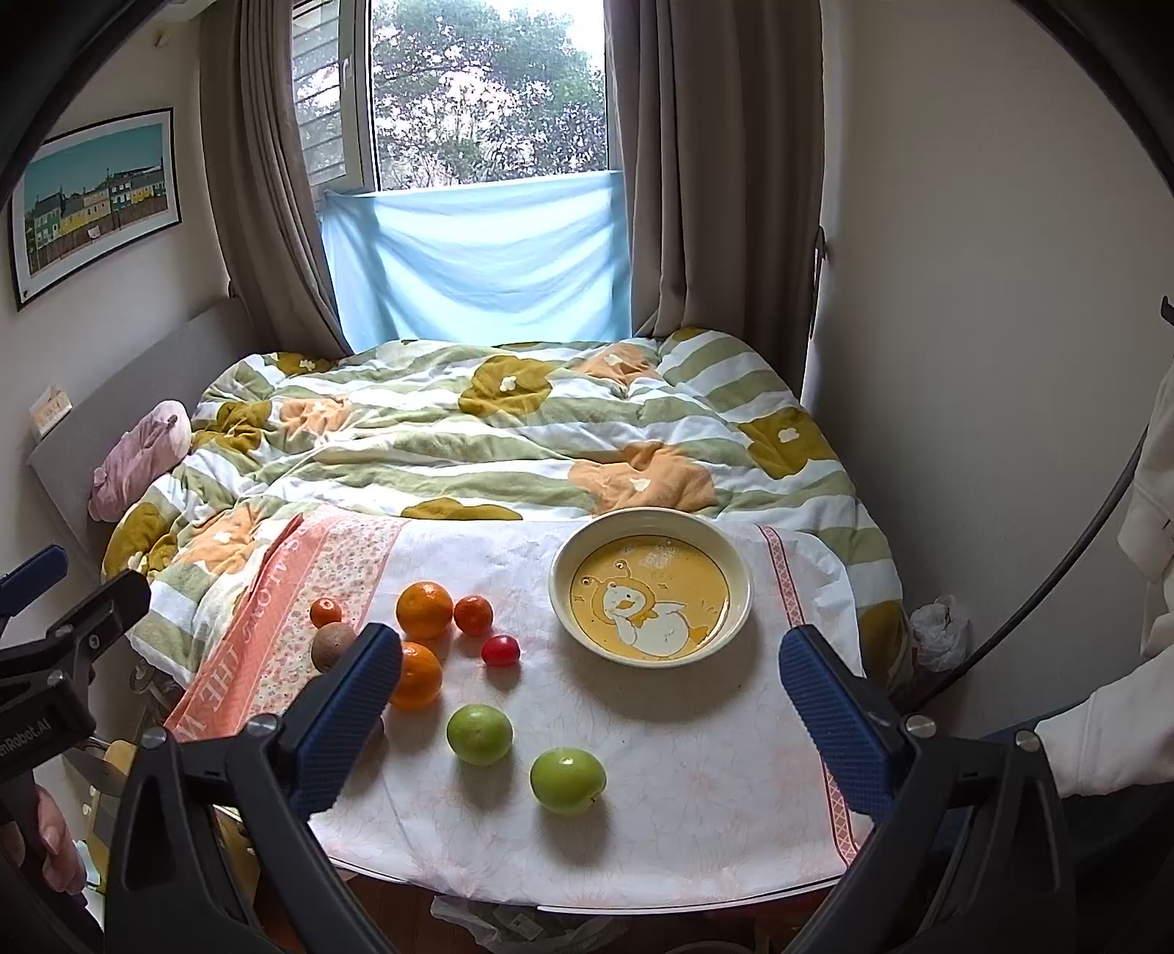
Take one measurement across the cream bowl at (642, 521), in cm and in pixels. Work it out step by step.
True size ~ 19.6 cm
Edges: (548, 587), (750, 587)
Size in pixels = 750 - 548 = 202 px
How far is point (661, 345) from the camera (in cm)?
133.1
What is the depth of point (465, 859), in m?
0.25
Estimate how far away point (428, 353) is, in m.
1.26
